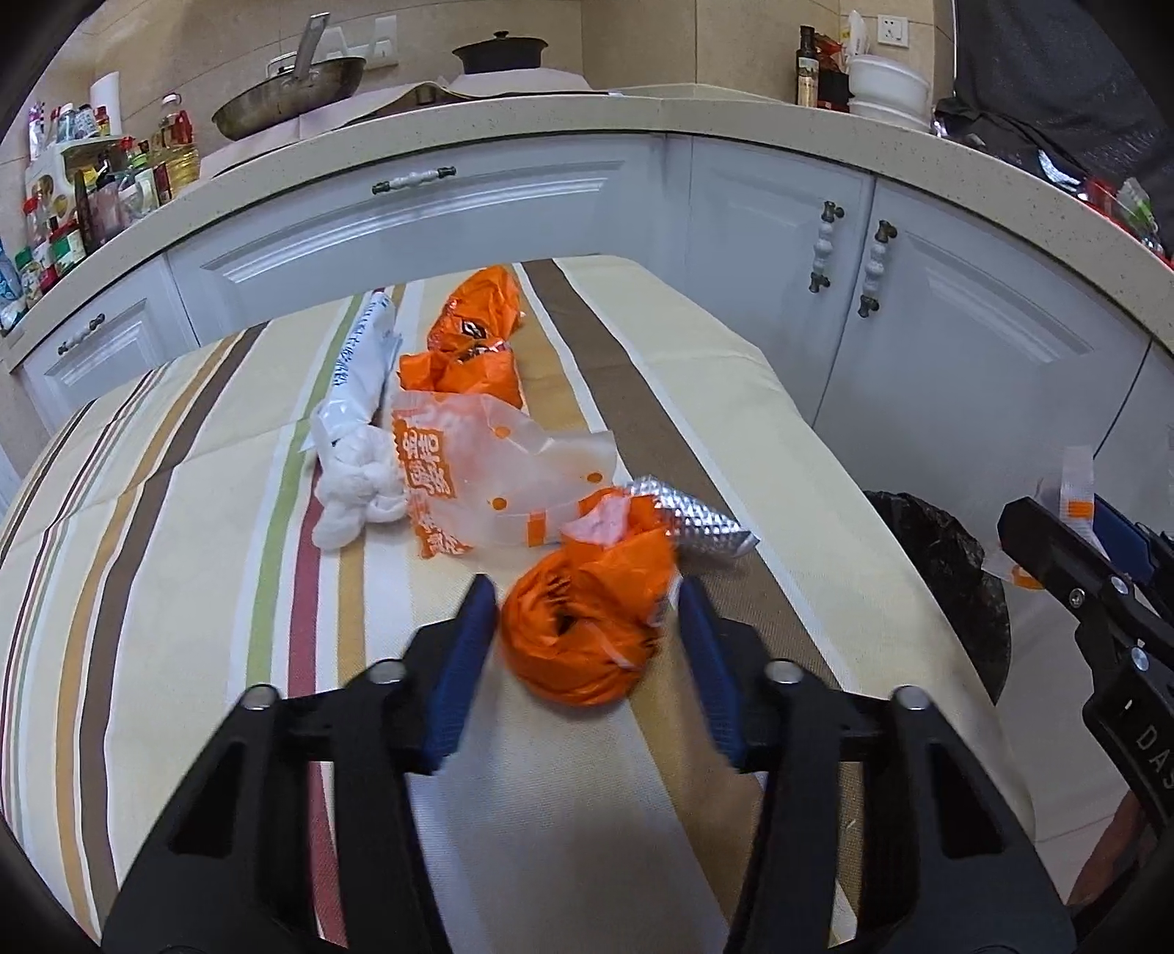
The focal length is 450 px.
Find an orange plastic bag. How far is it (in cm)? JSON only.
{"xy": [580, 621], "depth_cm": 10.3}
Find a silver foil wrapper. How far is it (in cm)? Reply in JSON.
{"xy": [698, 528], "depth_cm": 13.3}
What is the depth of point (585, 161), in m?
0.579
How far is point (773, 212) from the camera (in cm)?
49.2
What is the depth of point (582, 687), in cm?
10.1
